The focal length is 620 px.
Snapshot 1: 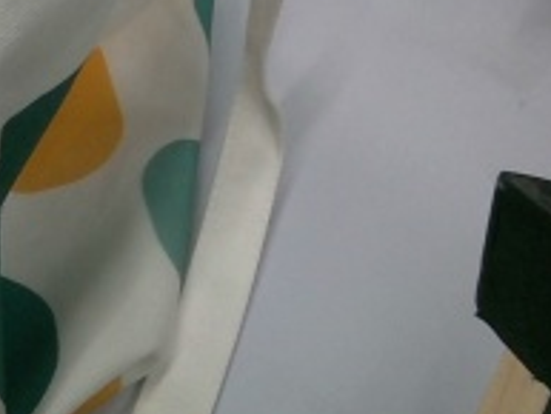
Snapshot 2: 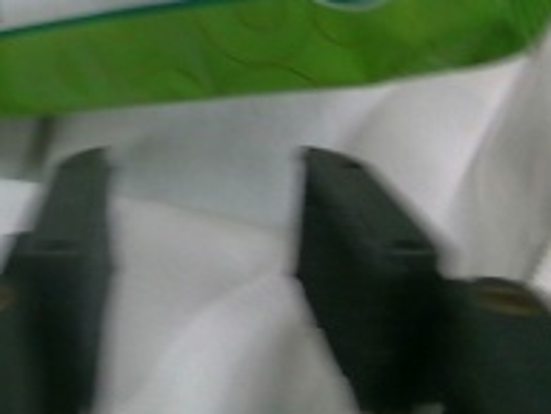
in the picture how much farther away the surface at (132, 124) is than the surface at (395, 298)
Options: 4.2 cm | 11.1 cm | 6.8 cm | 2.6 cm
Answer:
6.8 cm
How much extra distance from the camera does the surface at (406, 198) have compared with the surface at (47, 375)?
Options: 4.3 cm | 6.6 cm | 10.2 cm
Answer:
10.2 cm
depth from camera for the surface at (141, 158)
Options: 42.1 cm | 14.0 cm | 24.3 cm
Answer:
14.0 cm
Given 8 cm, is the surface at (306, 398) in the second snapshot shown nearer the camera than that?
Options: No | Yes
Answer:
No
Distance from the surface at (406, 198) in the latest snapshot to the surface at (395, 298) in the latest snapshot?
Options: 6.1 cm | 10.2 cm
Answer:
10.2 cm
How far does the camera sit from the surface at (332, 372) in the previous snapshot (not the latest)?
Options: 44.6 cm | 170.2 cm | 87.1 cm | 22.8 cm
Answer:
22.8 cm
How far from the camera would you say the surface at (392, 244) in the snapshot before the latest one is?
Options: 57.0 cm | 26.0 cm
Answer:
26.0 cm
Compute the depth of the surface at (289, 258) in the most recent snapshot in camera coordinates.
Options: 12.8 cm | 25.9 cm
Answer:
12.8 cm
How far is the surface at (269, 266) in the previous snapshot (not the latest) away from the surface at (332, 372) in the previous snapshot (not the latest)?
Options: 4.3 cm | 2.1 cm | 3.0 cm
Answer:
4.3 cm
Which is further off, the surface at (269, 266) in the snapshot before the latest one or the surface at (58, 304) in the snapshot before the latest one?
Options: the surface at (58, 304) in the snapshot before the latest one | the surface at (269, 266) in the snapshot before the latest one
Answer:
the surface at (269, 266) in the snapshot before the latest one
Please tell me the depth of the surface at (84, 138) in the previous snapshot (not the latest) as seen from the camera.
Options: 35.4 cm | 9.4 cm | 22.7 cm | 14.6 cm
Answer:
22.7 cm
